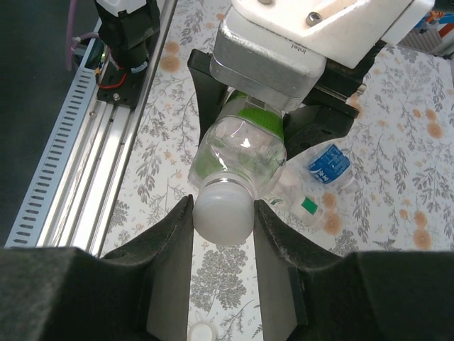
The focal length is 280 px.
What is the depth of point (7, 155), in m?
0.444
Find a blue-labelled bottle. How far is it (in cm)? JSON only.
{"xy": [328, 165], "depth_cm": 48.5}
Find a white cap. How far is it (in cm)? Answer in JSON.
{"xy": [223, 202], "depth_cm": 13.4}
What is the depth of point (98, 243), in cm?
42.8
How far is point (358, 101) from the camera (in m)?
0.621
